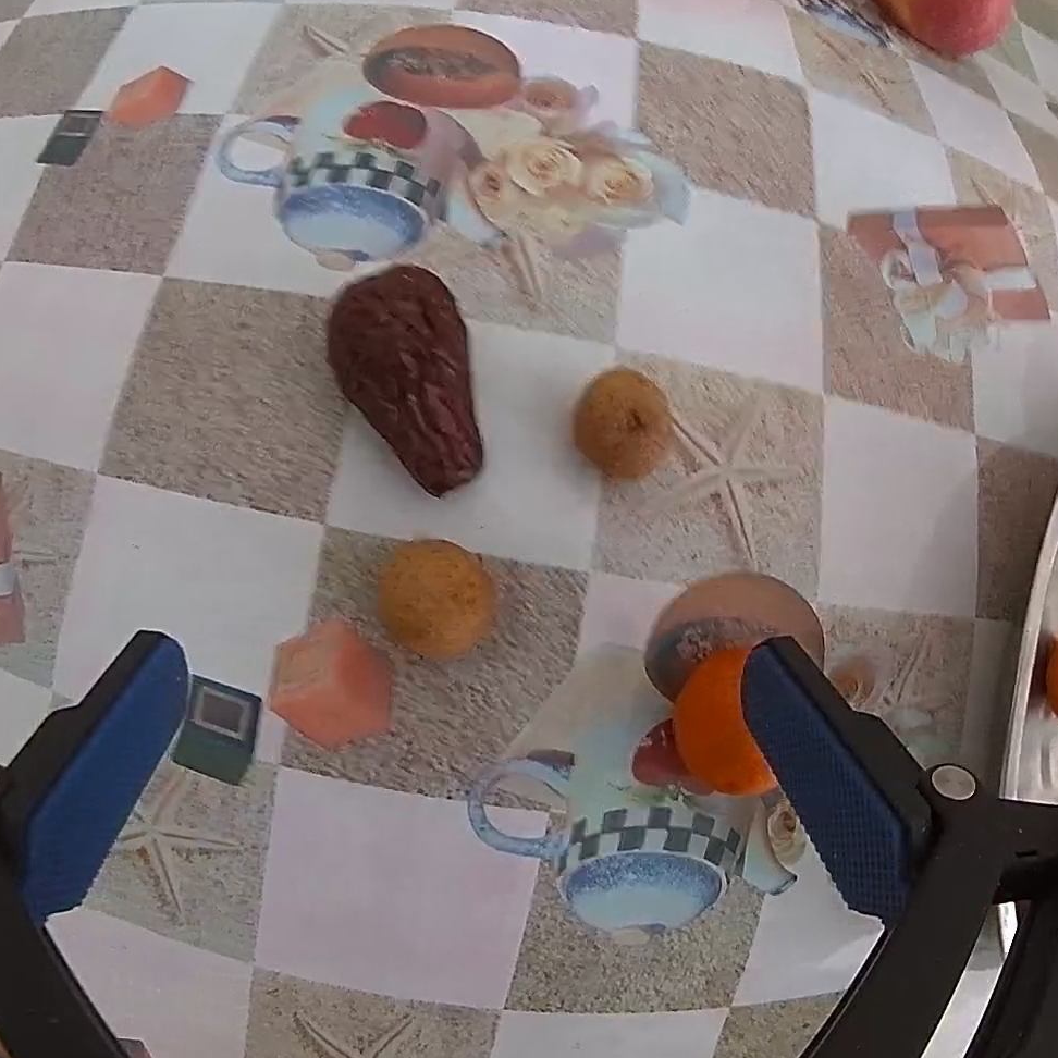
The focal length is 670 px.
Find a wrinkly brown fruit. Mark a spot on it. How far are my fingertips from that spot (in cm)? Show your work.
Where the fingertips would meet: pixel (457, 614), depth ≈ 13.1 cm
Wrinkly brown fruit: pixel (405, 378), depth ≈ 15.0 cm
Forward = object depth − fingertip depth = 15.0 − 13.1 = 1.9 cm
Right of the fingertips ≈ -1.2 cm
Down from the fingertips ≈ -4.9 cm
Distance = √(forward² + right² + down²) = √(1.9² + (-1.2)² + (-4.9)²) = 5.4 cm
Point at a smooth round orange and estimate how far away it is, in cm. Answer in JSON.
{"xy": [710, 726], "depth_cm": 13.1}
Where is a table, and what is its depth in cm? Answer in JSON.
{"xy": [721, 242], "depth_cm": 19.0}
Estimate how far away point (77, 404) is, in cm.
17.1
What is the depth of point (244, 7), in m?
0.212
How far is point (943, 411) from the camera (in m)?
0.179
